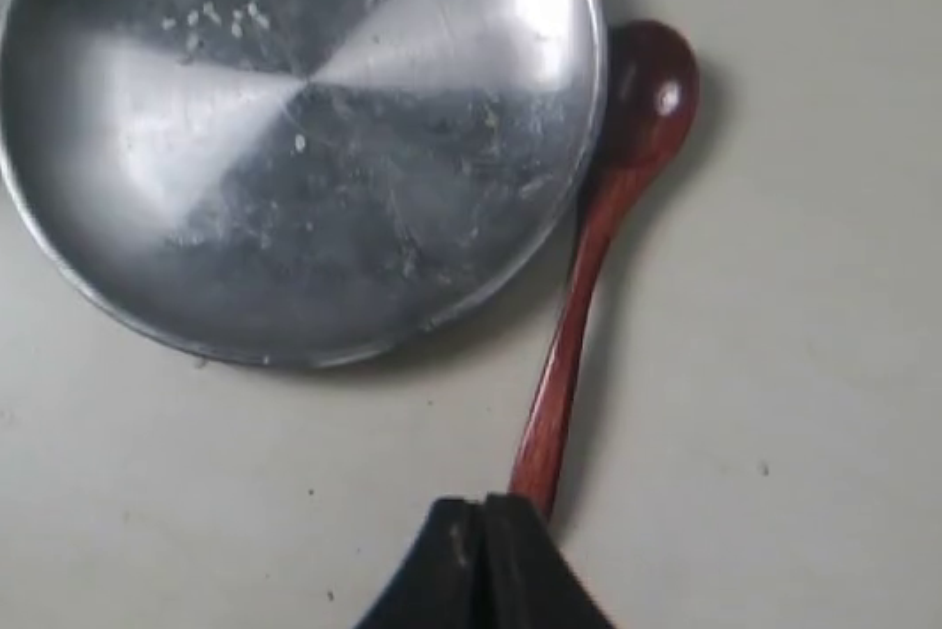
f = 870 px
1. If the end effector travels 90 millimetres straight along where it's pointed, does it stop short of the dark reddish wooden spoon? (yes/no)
Yes
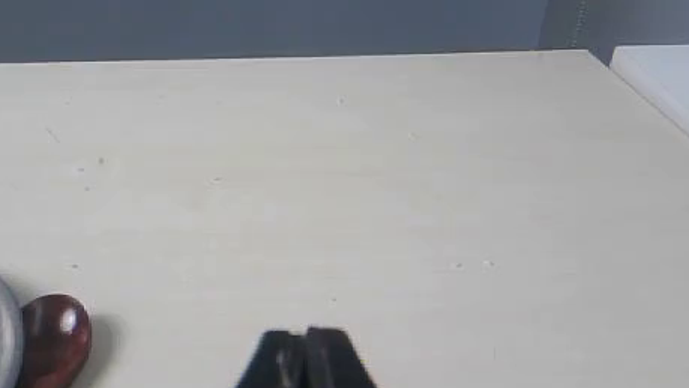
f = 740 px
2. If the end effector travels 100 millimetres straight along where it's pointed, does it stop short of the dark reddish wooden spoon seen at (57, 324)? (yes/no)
Yes
